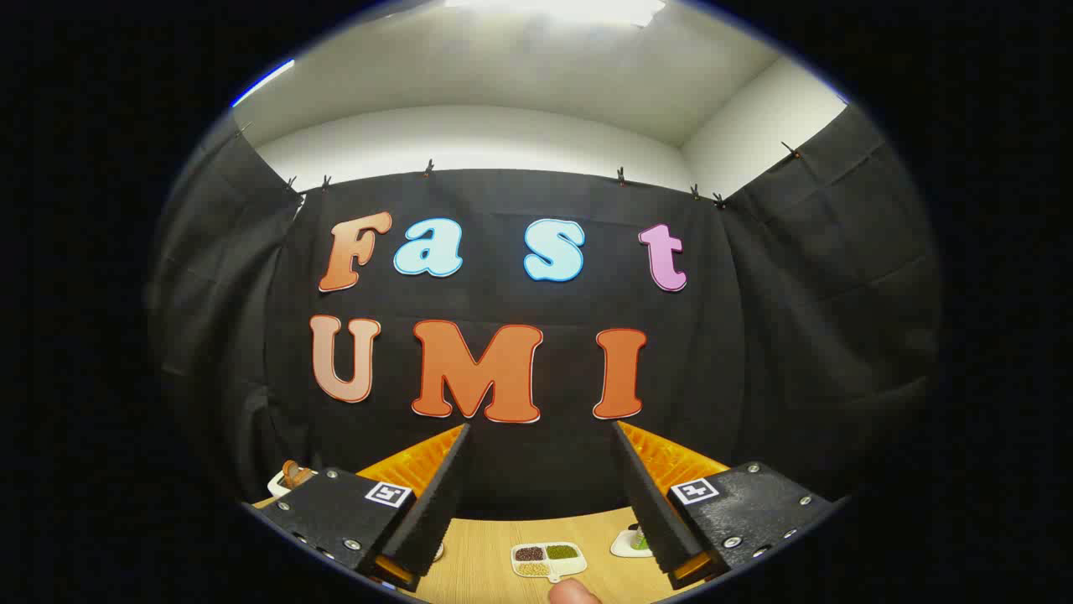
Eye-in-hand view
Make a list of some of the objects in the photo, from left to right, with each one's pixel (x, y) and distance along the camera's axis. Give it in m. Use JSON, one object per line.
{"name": "orange letter", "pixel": [324, 329], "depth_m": 0.694}
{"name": "orange letter", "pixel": [349, 242], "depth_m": 0.773}
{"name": "light blue letter", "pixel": [432, 247], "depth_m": 0.785}
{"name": "orange letter", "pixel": [505, 364], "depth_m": 0.712}
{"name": "light blue letter", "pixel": [555, 243], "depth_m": 0.820}
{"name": "orange letter", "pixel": [621, 347], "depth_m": 0.760}
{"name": "pink letter", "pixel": [660, 245], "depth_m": 0.878}

